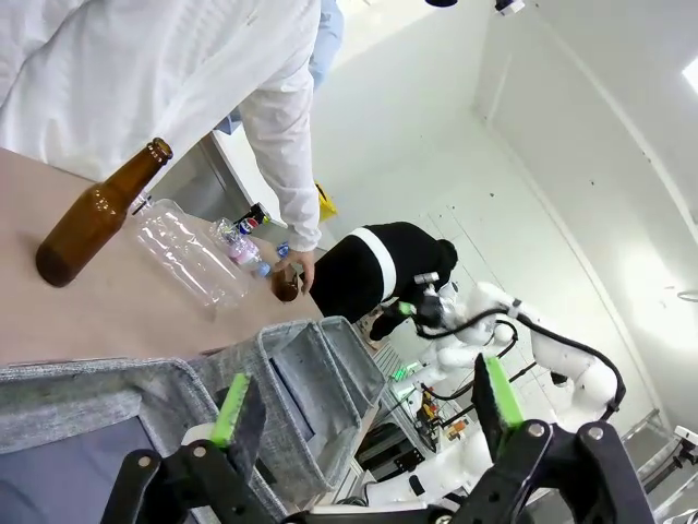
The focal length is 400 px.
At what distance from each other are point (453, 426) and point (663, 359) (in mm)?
2040

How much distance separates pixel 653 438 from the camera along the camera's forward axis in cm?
265.9

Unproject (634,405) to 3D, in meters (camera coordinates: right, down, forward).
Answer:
(2.784, 1.342, 2.982)

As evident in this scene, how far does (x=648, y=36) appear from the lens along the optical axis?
1.089m

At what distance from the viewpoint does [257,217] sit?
0.874m

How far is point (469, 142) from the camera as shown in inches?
133.92

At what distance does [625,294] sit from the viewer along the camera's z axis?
2.713m

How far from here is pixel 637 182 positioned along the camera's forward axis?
1.832m

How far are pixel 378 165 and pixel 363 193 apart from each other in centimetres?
36.5

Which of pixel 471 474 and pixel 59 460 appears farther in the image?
pixel 471 474

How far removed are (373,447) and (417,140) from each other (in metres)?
2.477

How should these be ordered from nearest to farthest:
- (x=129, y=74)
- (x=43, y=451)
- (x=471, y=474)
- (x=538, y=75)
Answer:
(x=43, y=451) → (x=129, y=74) → (x=471, y=474) → (x=538, y=75)

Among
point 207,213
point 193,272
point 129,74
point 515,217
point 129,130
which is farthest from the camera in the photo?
point 515,217

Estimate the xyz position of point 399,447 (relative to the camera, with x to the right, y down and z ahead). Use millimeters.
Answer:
(279, 989, 2024)

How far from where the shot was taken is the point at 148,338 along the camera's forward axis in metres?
0.437

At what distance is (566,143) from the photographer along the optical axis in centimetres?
232.8

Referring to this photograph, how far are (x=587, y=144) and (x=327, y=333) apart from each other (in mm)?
2111

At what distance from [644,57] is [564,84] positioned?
28.50 inches

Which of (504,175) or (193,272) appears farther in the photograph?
(504,175)

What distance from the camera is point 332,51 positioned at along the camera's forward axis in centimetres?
101.4

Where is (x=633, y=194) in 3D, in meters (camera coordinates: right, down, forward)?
(1.728, -0.445, 1.941)

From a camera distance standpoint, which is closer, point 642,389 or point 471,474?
point 471,474

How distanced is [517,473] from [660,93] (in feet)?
6.517
